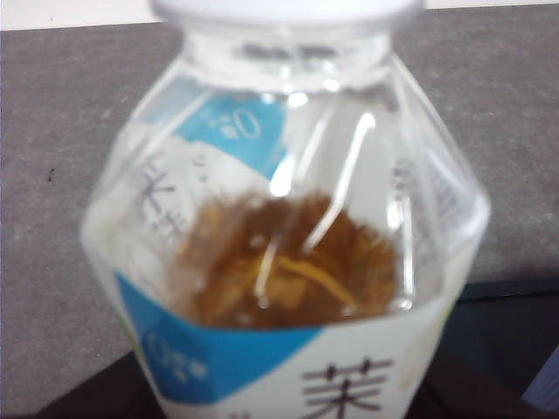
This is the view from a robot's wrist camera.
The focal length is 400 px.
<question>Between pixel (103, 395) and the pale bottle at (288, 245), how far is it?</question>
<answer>~0.205m</answer>
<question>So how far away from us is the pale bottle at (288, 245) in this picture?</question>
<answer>~0.274m</answer>
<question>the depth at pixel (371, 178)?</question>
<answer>~0.355m</answer>
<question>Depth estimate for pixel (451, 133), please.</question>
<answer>~0.363m</answer>
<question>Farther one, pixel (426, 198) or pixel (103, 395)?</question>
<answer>pixel (426, 198)</answer>
